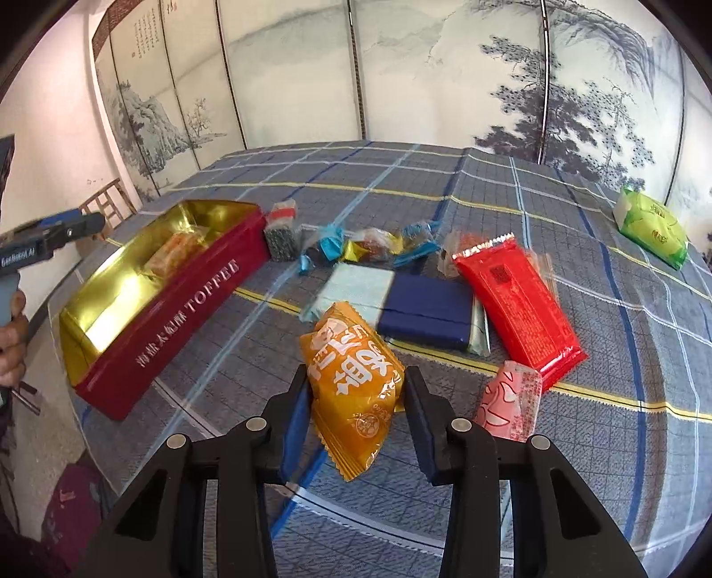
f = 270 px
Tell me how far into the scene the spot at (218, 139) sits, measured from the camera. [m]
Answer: 0.904 meters
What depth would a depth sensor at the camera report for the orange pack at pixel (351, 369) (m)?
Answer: 0.092 meters
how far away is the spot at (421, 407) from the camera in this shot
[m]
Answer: 0.083 meters
